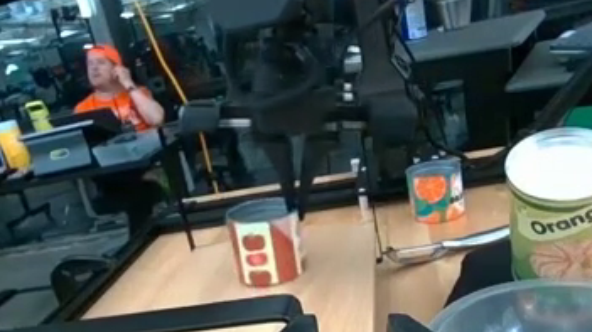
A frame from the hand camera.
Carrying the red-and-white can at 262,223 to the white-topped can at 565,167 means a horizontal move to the right in the frame.
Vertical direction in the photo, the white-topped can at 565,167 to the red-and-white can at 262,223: down.
